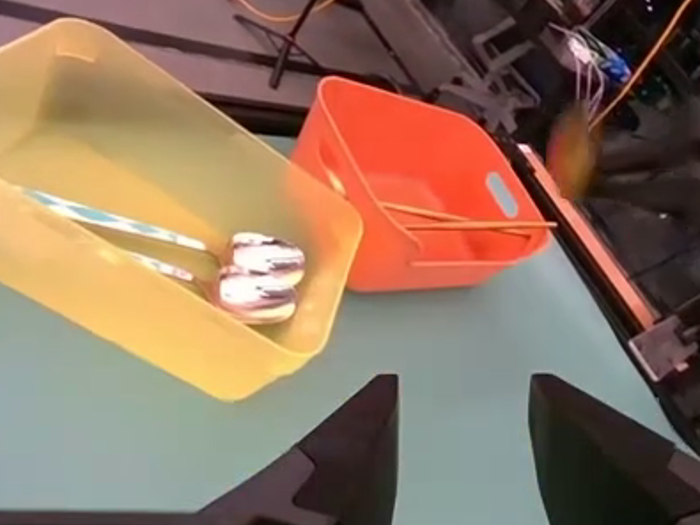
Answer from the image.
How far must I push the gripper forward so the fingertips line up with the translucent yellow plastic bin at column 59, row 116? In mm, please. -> approximately 231 millimetres
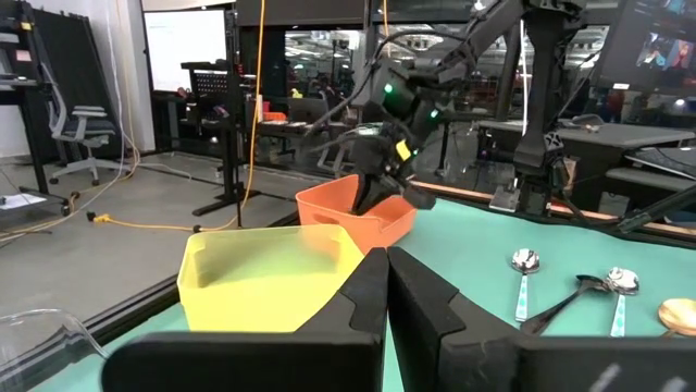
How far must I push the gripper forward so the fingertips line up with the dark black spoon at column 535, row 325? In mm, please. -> approximately 219 millimetres
